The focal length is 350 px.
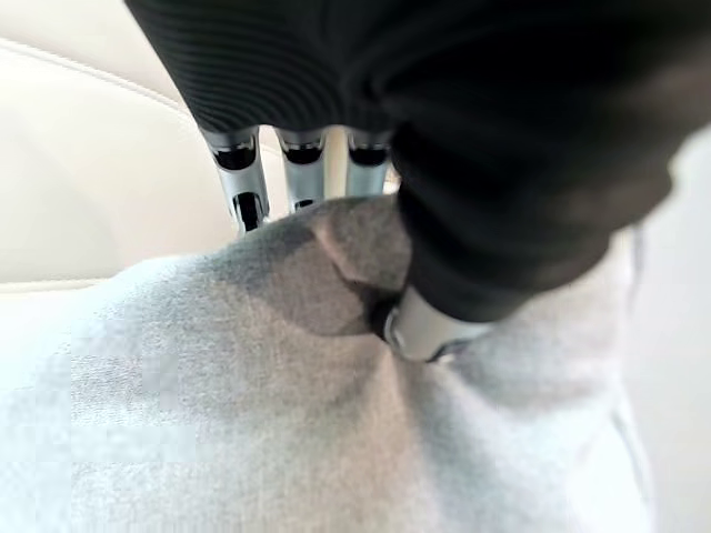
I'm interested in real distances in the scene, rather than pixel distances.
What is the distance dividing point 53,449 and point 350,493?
76 mm

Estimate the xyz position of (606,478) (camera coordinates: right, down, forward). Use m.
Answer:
(0.083, 0.066, 0.119)

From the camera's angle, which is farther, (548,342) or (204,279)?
(548,342)

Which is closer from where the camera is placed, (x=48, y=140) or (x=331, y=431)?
(x=331, y=431)

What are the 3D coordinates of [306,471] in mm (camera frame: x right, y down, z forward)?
(-16, 51, 96)

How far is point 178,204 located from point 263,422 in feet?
1.062

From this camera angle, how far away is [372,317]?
110mm

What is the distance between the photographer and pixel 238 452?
93mm

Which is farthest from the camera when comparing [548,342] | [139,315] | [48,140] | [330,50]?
[48,140]

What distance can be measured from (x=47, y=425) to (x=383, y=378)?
8.9cm

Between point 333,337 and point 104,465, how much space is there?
0.216ft

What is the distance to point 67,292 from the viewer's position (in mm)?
274

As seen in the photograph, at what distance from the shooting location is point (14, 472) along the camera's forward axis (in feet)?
0.273

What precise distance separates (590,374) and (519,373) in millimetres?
27

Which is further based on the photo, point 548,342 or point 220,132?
point 548,342

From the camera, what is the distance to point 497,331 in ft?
0.402

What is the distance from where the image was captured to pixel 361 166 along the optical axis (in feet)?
0.414

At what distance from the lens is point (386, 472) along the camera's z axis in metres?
0.099

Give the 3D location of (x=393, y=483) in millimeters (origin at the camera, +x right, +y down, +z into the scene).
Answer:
(9, 55, 98)

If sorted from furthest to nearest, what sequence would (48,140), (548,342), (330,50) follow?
(48,140) → (548,342) → (330,50)

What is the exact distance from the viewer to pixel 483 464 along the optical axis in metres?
0.103

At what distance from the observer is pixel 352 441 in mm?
100

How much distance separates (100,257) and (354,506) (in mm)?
306
